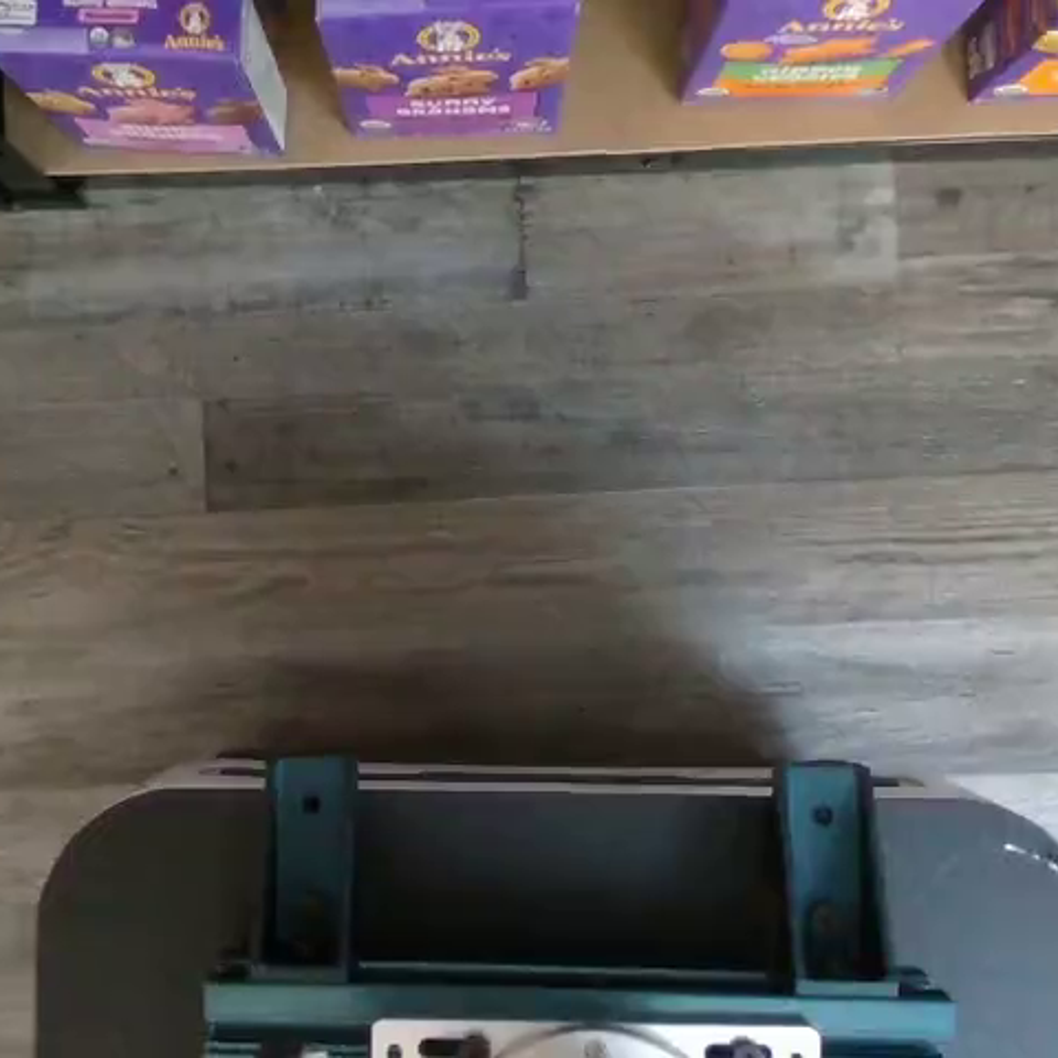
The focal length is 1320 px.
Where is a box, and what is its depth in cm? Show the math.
Position in the image: (754, 49)
Edges: (686, 50), (940, 50)
Span in the image = 940 - 686 = 254 px
True span ≈ 14.7 cm
Distance = focal length × true span / span in the image = 1320 × 14.7 / 254 = 76.4 cm
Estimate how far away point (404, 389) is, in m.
0.965
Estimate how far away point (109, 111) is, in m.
0.800
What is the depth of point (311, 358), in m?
0.970
